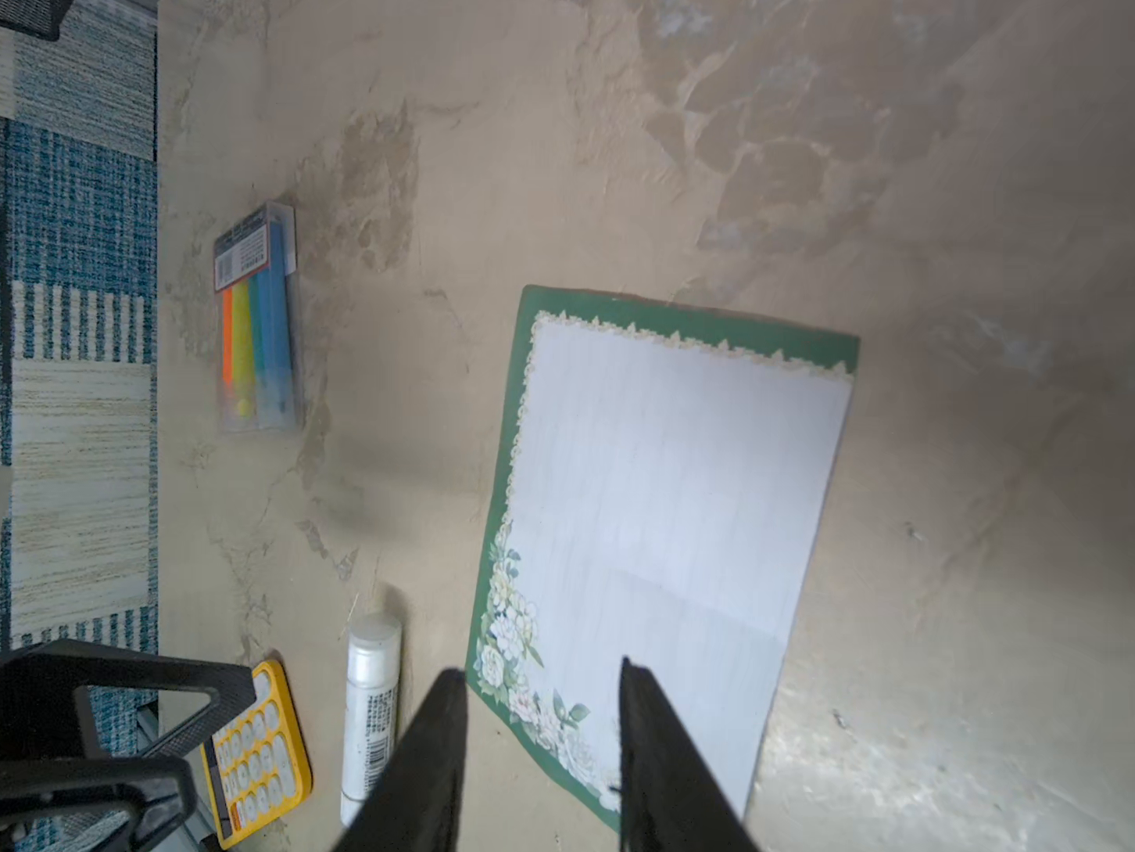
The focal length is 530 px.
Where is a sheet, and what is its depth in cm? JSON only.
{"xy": [663, 510], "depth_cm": 17.9}
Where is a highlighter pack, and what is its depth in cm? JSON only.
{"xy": [256, 322], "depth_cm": 34.7}
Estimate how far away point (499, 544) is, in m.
0.229
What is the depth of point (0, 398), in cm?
49.8
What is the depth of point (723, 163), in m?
0.165
